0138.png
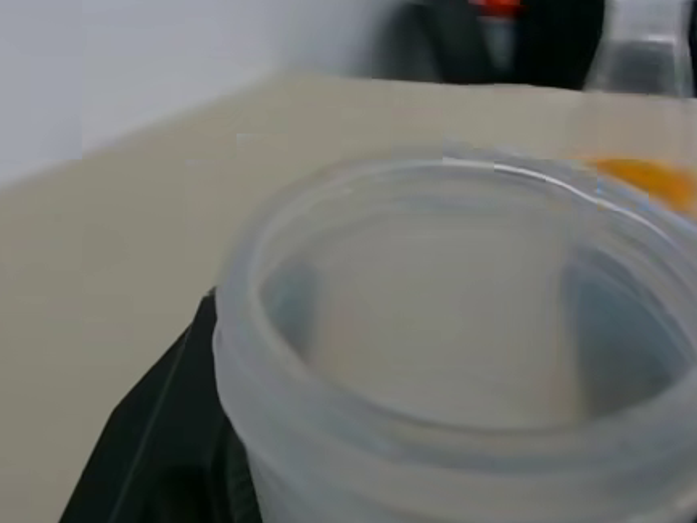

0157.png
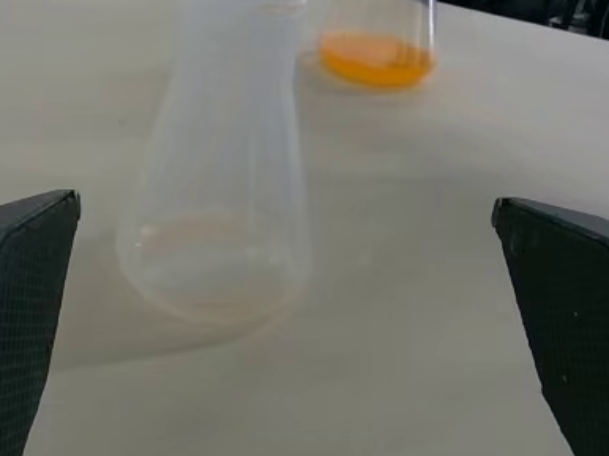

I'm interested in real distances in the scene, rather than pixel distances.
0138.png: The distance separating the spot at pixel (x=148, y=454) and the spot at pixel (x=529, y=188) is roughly 5.2 centimetres.
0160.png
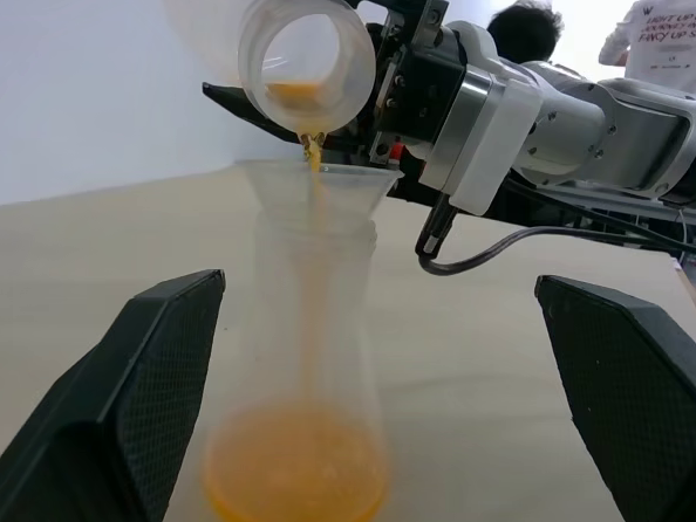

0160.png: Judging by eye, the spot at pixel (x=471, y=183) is 17.8 centimetres from the camera.
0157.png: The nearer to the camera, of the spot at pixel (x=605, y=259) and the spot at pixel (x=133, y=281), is the spot at pixel (x=605, y=259).
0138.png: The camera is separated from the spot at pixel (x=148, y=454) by 6.3 centimetres.
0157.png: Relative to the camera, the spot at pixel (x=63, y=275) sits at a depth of 9.4 centimetres.
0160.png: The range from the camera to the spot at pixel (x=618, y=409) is 7.1 centimetres.
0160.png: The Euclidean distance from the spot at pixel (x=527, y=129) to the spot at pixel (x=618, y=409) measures 12.9 centimetres.
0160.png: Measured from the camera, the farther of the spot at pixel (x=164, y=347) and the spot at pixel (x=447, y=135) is the spot at pixel (x=447, y=135).
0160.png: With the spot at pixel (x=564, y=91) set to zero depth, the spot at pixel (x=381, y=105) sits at -2.7 centimetres.
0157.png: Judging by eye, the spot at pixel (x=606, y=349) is 7.7 centimetres from the camera.
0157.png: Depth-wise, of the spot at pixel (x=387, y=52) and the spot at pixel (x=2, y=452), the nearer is the spot at pixel (x=2, y=452).
